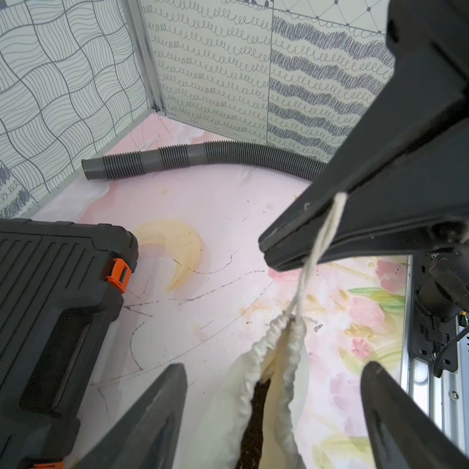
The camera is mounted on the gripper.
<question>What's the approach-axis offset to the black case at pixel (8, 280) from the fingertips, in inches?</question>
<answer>~8.9in.</answer>
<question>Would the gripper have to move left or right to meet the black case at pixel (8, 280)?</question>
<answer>Left.</answer>
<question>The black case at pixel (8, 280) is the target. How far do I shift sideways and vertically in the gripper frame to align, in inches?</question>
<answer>14.1in to the left / 5.2in down.</answer>
